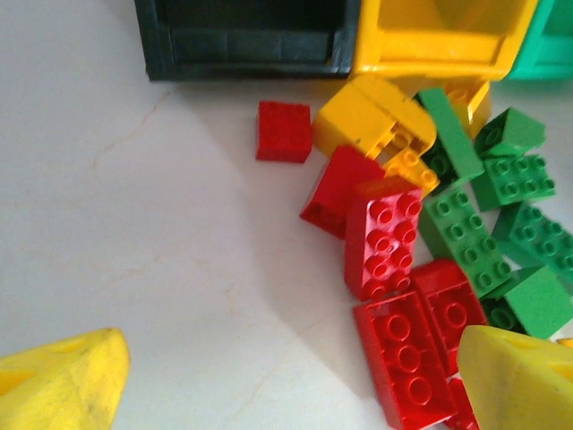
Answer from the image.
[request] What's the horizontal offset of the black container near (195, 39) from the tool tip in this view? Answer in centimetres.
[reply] 5.2 cm to the left
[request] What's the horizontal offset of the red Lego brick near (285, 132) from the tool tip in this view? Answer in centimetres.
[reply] 0.4 cm to the left
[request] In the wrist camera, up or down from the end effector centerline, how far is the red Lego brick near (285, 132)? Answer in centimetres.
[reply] 2.5 cm up
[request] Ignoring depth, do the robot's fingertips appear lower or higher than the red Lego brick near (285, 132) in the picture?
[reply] lower
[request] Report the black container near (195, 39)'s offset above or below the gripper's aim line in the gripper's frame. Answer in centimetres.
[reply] 7.5 cm up
